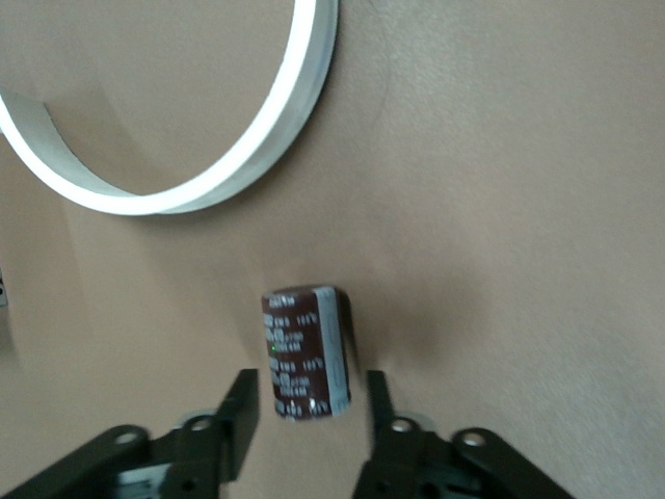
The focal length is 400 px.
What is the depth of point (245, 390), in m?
0.142
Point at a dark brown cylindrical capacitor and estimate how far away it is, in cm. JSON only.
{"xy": [303, 316], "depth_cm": 14.3}
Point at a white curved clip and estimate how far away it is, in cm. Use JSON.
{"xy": [26, 124], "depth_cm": 18.2}
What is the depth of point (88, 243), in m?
0.201
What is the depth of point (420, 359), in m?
0.161
